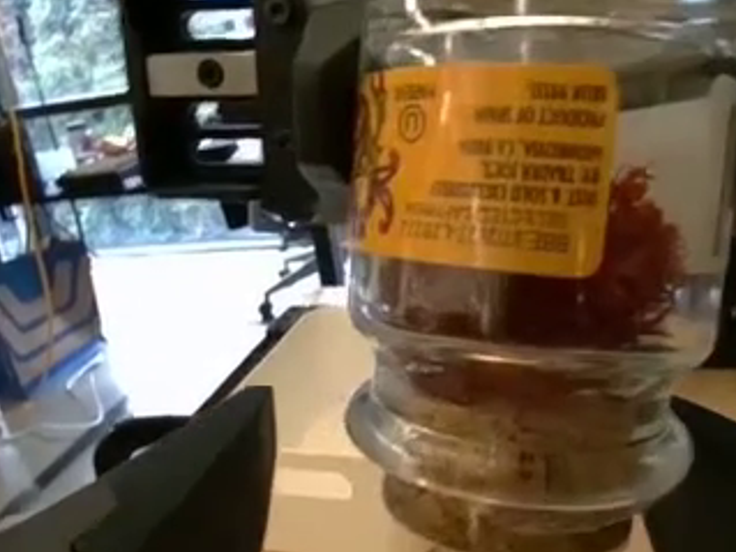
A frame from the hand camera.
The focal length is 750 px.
The yellow label — how wide is it in reality in cm?
Answer:
2.6 cm
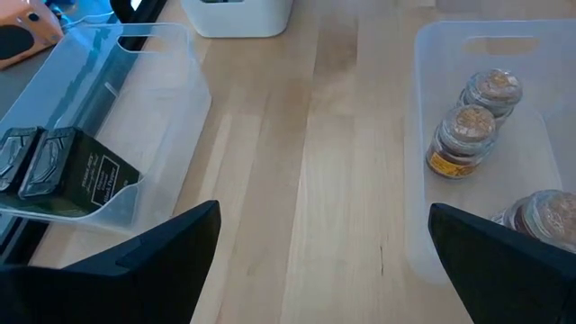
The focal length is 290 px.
The round tan-topped spice jar at column 464, row 133 — how wide is it in reality in cm?
Answer:
4.1 cm
